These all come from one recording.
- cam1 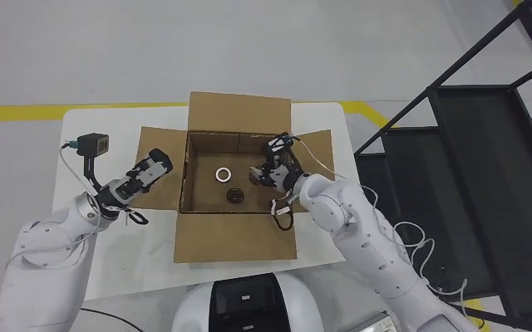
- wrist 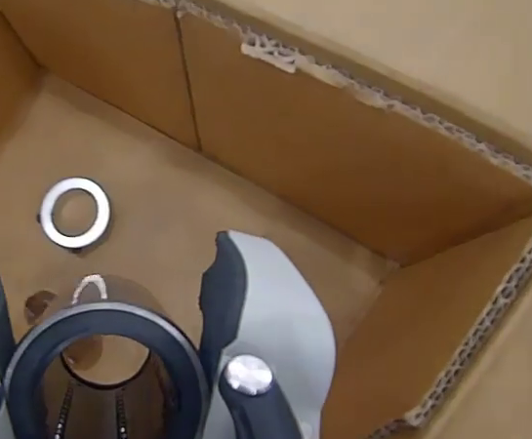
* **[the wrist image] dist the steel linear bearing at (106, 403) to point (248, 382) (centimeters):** 5.9
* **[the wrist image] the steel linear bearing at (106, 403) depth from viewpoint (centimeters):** 11.6
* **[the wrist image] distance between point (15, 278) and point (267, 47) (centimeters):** 23.4
